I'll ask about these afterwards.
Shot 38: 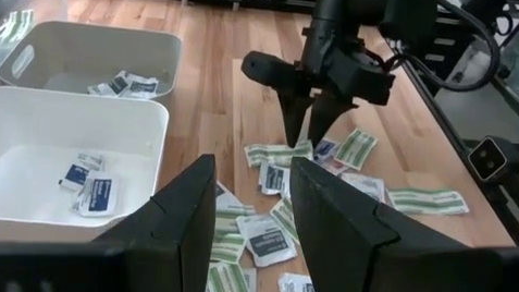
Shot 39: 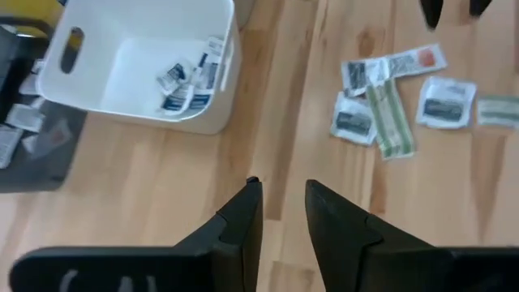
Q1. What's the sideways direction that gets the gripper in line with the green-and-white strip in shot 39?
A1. right

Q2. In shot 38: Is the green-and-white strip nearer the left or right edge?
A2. right

